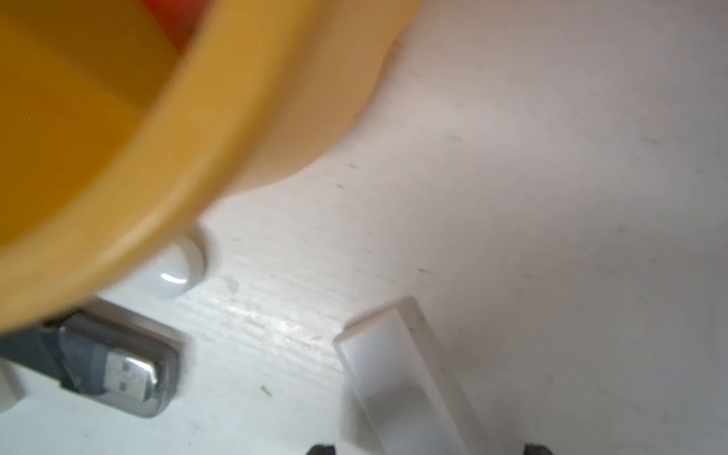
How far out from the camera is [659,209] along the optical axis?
7.7 cm

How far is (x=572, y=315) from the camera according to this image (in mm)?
85

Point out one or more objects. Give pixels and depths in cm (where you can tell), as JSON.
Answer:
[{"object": "storage box", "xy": [209, 113]}, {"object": "dark drive", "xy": [116, 378], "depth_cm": 10.7}, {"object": "white rounded drive", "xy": [177, 266], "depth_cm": 10.4}]

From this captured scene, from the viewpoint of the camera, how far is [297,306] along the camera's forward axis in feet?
0.329

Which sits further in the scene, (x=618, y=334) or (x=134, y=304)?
(x=134, y=304)

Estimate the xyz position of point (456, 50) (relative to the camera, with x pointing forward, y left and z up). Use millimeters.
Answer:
(82, -21, 36)

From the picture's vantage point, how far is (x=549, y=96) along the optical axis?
0.079 metres

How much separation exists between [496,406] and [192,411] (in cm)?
8.6

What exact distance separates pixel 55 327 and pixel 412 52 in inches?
4.39

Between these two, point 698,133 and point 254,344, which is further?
point 254,344

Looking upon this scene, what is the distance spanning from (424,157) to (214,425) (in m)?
0.093

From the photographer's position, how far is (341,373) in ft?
0.329

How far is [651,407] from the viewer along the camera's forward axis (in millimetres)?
83

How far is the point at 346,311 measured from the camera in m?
0.097

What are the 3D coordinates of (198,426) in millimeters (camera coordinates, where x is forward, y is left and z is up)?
(112, 47, -54)

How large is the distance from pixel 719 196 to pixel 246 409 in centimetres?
13.0

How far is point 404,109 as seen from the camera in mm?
87
